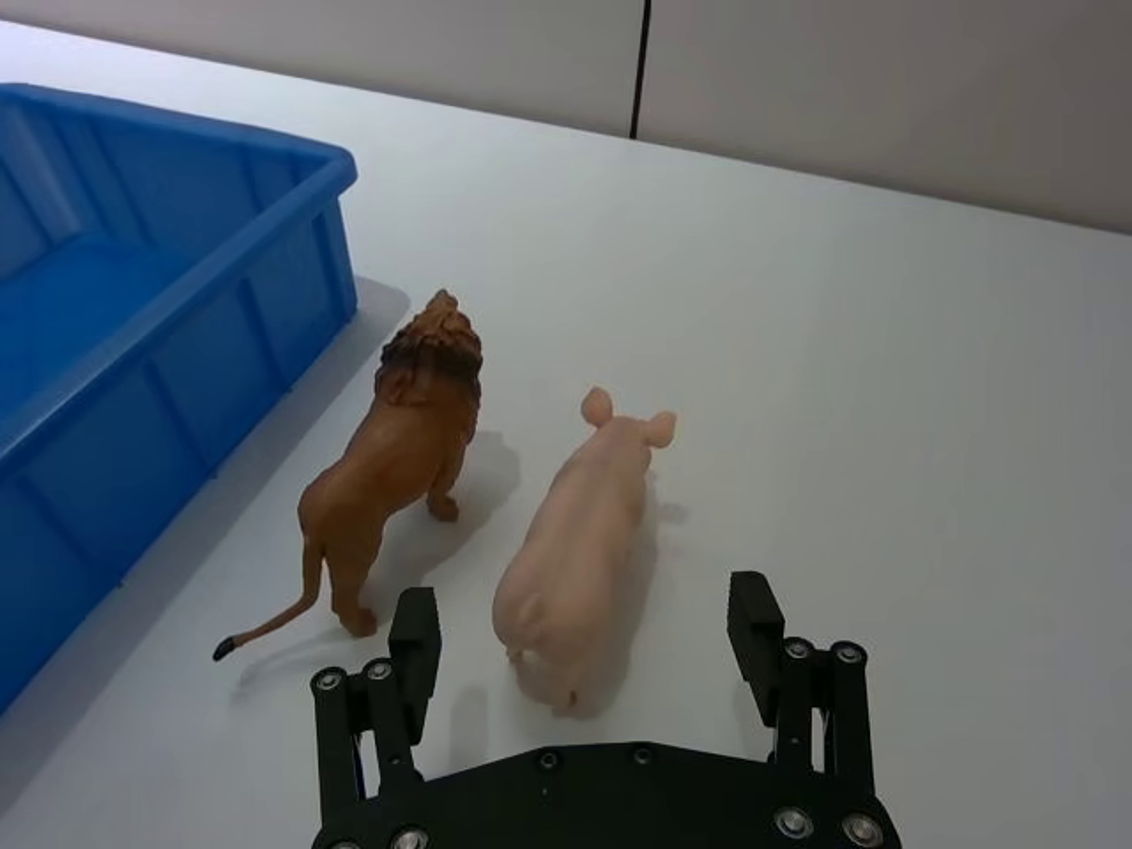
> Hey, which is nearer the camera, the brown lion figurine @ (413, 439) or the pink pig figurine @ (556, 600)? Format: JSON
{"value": "pink pig figurine"}
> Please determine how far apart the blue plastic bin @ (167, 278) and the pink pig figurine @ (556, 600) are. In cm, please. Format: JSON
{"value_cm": 26.1}
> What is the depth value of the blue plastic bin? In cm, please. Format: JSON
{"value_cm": 32.6}
